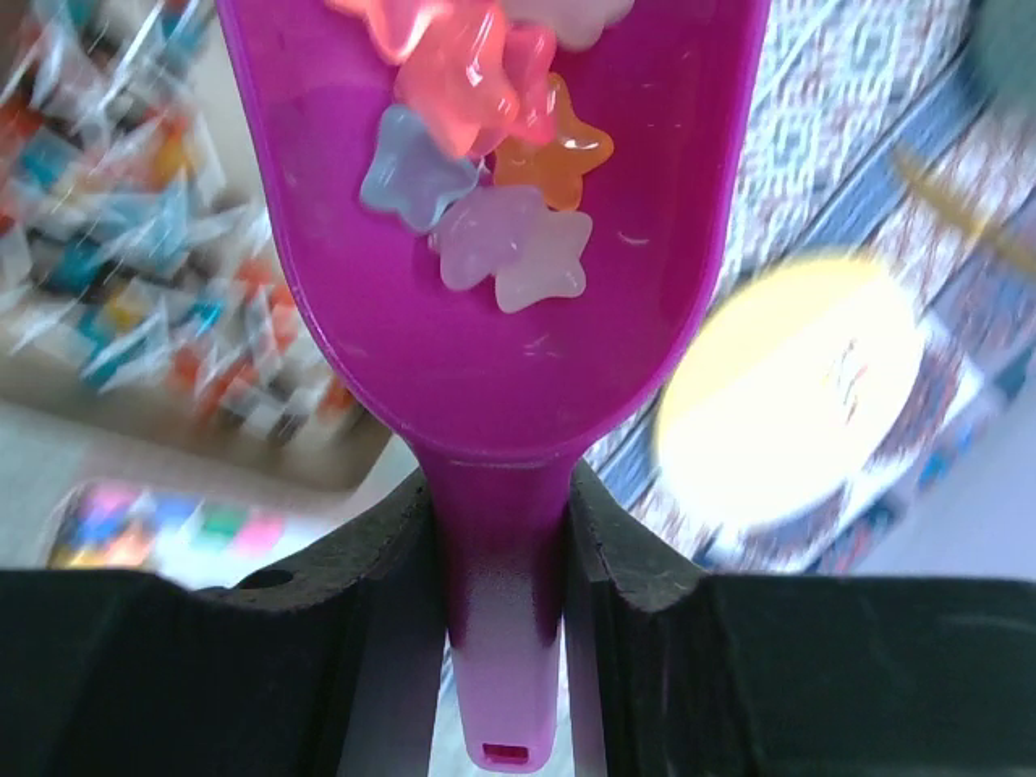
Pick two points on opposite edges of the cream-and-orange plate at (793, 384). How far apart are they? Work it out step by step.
True span ≈ 20.4 cm
Edges: (672, 493), (901, 289)
Apparent span = √((901 - 672)² + (493 - 289)²) = 307 px
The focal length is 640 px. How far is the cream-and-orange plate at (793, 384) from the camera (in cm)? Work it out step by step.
Distance = focal length · true span / apparent span = 640 · 20.4 / 307 = 42.5 cm
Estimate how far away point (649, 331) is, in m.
0.085
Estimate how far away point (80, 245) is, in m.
0.259
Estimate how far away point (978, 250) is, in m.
0.436
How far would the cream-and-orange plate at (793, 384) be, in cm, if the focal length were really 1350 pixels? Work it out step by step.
Distance = focal length · true span / apparent span = 1350 · 20.4 / 307 = 89.7 cm
